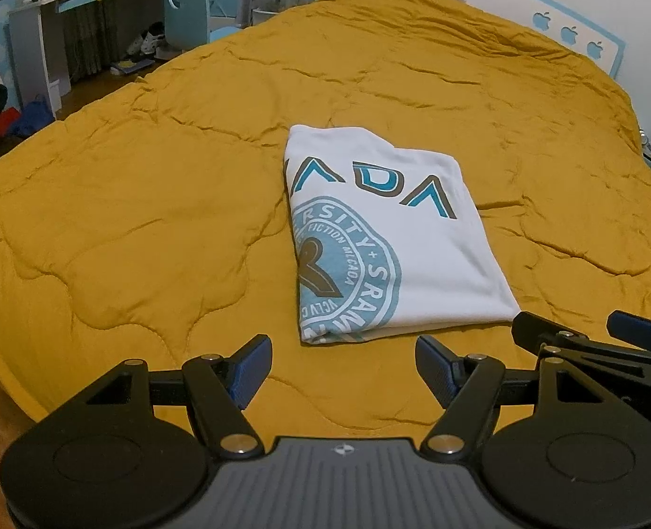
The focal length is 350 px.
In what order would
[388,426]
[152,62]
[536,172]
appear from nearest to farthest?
[388,426], [536,172], [152,62]

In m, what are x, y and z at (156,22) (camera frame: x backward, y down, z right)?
(-2.168, -1.959, -1.422)

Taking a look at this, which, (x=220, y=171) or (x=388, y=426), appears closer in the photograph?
(x=388, y=426)

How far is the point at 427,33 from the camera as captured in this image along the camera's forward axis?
1270 mm

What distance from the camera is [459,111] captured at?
0.677 metres

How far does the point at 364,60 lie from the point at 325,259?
74.3 cm

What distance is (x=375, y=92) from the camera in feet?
2.167

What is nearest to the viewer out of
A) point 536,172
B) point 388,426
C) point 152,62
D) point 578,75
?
point 388,426

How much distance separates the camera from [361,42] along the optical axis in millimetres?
955

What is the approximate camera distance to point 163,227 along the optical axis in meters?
0.327

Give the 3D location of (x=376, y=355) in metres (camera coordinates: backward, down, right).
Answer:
(-0.283, 0.075, 0.042)

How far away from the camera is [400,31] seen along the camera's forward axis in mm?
1222

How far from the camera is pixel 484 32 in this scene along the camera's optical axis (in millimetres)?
1219

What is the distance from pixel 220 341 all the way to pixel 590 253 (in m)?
0.500

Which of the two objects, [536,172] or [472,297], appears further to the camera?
[536,172]

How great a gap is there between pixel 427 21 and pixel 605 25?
42.69 inches

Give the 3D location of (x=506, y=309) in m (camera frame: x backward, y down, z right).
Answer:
(-0.313, 0.045, 0.176)

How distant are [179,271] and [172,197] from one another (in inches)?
3.96

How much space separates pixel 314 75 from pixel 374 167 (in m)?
0.370

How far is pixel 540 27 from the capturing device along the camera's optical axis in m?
1.317

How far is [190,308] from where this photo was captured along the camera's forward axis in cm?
28.0

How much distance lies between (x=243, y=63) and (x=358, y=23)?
2.592 ft

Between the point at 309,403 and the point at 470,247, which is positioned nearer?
the point at 309,403
